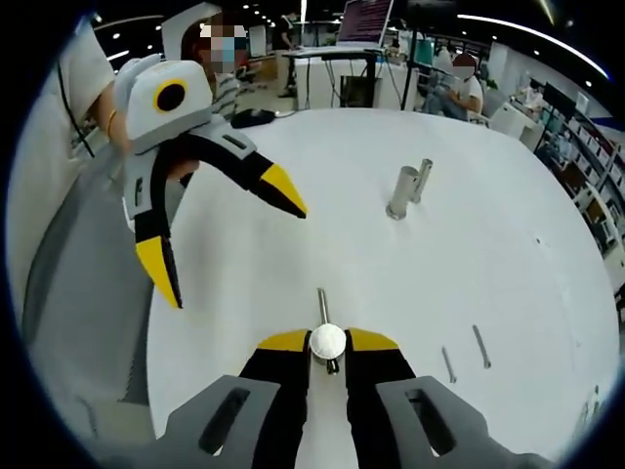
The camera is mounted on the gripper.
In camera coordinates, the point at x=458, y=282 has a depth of 18 cm.
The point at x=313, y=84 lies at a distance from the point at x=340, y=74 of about 27 cm.
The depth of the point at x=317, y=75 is 148 cm.
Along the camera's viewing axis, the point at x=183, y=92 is 9 cm out.
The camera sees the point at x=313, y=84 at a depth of 156 cm.
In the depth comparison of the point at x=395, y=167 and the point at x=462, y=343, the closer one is the point at x=462, y=343.
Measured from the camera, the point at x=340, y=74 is 146 cm away.
